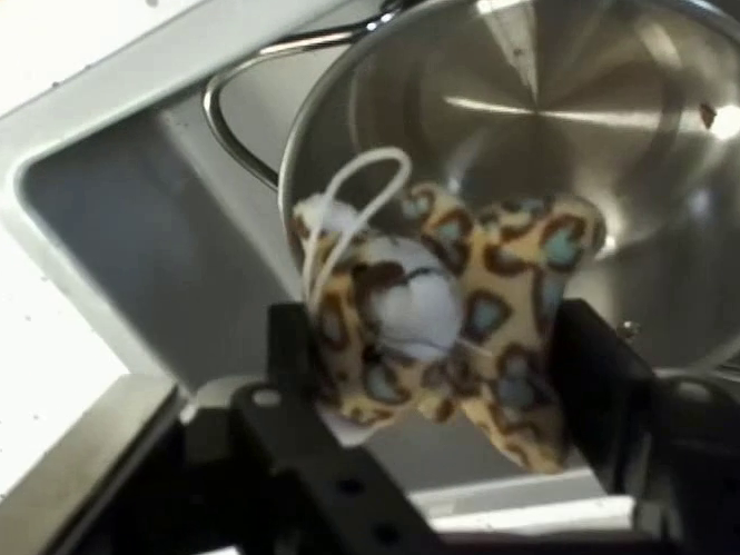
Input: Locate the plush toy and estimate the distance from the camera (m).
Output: <491, 314>, 0.15 metres
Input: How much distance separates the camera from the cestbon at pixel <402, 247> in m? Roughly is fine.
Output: I can't find the cestbon in this picture.
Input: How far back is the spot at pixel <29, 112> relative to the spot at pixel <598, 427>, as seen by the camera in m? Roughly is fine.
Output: Around 0.09 metres.
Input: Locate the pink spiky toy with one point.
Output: I don't see any pink spiky toy in this image.
